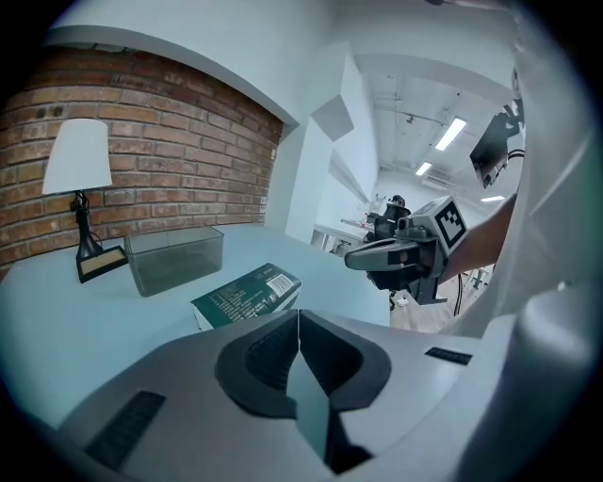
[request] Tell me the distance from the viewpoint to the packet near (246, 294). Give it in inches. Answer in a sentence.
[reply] Relative to the camera, the packet near (246, 294) sits at a depth of 7.0 inches.
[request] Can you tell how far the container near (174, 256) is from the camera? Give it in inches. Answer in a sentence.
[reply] The camera's distance to the container near (174, 256) comes out to 8.8 inches.
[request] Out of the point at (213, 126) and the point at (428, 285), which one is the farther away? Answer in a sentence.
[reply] Of the point at (213, 126) and the point at (428, 285), the one farther from the camera is the point at (213, 126).
